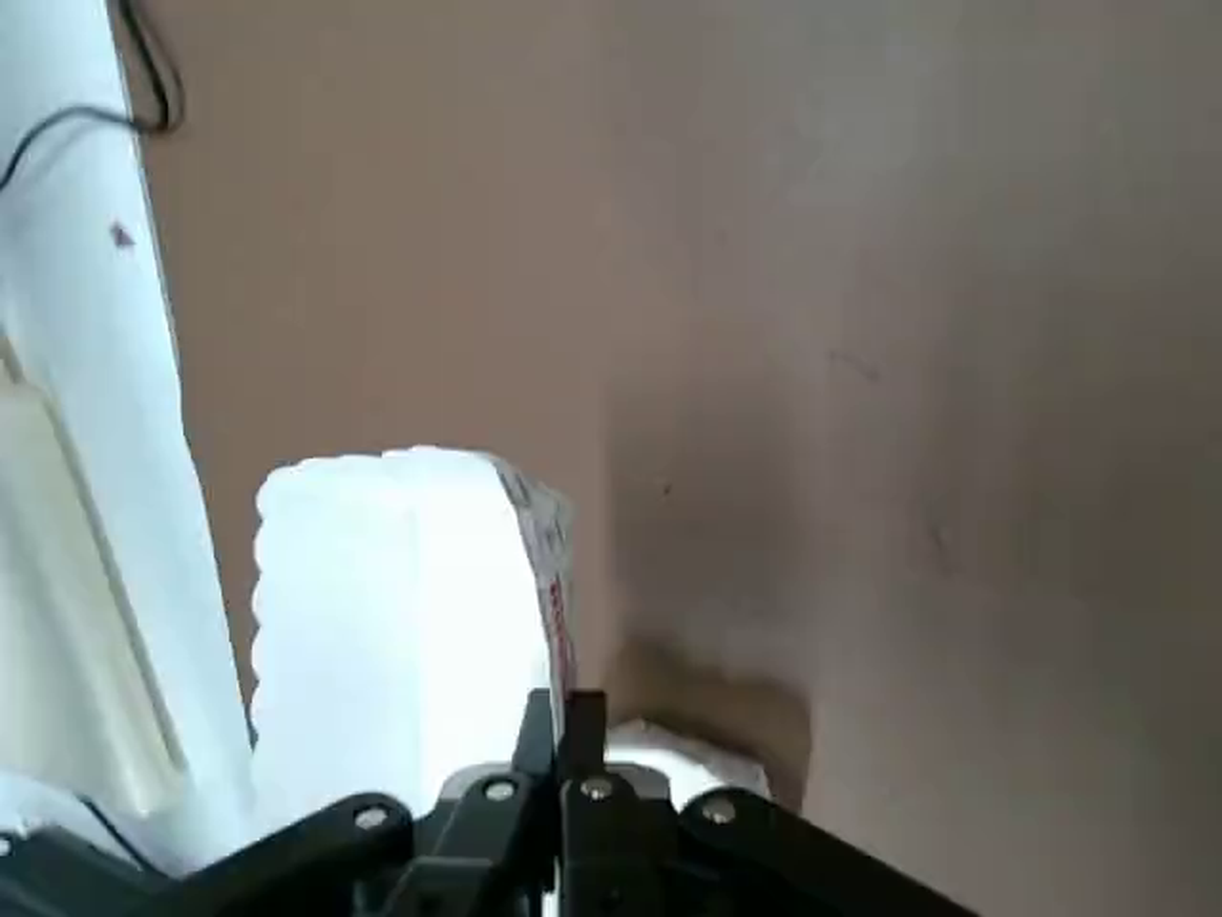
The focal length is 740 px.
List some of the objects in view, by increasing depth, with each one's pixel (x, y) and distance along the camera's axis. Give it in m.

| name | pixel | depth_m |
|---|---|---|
| cream plastic object | [401, 642] | 0.185 |
| black cable | [165, 79] | 0.376 |
| cream plastic object | [79, 711] | 0.535 |

